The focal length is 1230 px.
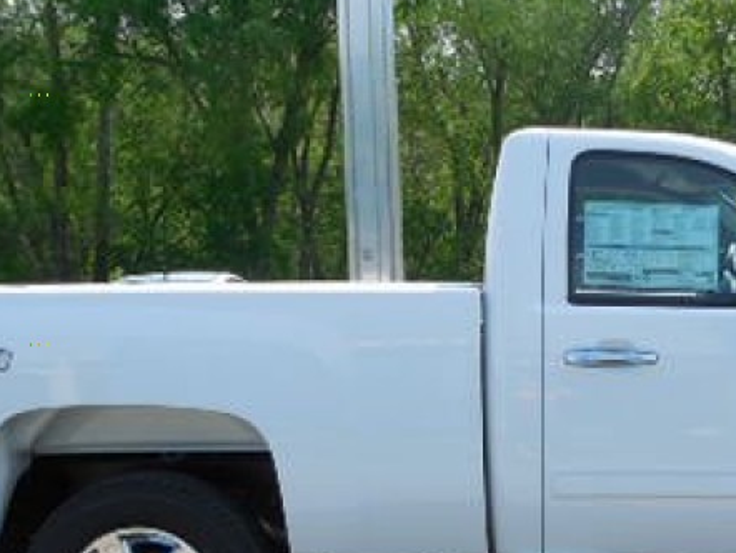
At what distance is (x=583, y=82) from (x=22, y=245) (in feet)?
39.1

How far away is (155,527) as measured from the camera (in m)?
4.43

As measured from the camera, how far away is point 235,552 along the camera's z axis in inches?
172

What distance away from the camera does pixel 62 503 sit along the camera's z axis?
4753mm

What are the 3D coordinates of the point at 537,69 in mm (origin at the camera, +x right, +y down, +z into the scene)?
(3548, -4297, 25941)

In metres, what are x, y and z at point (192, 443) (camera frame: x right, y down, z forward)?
(-0.64, 0.62, 4.66)

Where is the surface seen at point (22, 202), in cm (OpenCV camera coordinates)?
(-679, -141, 2621)

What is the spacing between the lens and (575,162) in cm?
442

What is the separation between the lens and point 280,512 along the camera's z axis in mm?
4902

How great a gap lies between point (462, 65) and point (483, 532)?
2415cm

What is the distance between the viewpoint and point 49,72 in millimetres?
25365

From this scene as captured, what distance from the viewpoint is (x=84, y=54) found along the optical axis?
2483 centimetres

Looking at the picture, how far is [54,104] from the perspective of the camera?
83.4 ft

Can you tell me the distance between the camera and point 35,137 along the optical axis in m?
26.2

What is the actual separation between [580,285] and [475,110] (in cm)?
2426

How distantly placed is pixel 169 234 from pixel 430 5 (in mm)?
7924
